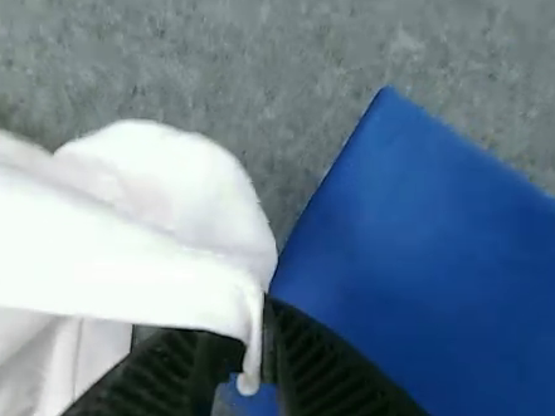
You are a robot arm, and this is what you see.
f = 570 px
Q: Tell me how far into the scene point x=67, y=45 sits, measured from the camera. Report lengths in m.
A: 0.225 metres.
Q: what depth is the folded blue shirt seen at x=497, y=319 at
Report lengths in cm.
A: 20.4 centimetres.
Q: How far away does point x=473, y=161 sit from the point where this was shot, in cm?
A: 22.1 centimetres.
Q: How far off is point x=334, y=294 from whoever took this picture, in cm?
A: 20.0 centimetres.
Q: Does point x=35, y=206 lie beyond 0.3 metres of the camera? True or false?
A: False.
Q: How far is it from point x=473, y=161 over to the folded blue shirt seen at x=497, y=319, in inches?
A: 2.4 inches.
